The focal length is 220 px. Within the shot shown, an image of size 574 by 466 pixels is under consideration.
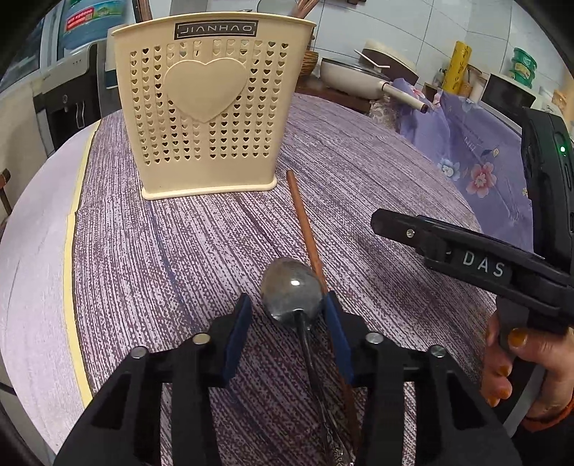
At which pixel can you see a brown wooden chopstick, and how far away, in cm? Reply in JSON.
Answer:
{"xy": [305, 224], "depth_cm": 17.6}

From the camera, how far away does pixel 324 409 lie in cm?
9.0

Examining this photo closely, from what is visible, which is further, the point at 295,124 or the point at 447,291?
the point at 295,124

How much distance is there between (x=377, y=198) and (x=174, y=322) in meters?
0.224

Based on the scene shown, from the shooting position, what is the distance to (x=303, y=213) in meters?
0.183

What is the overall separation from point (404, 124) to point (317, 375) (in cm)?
83.8

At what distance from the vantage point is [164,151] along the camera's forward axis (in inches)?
5.68

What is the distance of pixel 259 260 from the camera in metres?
0.149

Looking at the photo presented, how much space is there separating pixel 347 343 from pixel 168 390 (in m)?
0.095

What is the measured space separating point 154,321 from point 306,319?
89 millimetres

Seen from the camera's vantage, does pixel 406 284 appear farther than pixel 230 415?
Yes

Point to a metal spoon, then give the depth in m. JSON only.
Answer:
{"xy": [291, 290], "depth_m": 0.114}

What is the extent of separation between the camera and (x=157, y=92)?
4.06 inches

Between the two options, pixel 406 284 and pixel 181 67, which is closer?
pixel 181 67

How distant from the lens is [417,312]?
14.0 centimetres

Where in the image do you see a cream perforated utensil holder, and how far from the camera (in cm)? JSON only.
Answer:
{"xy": [206, 108], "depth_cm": 12.6}

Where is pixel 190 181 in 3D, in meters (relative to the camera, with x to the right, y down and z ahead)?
(-0.084, -0.051, 0.173)

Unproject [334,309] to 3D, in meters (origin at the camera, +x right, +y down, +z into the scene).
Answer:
(0.022, 0.033, 0.100)

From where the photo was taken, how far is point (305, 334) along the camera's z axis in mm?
104

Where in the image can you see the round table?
(32, 272)

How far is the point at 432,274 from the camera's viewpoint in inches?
6.59
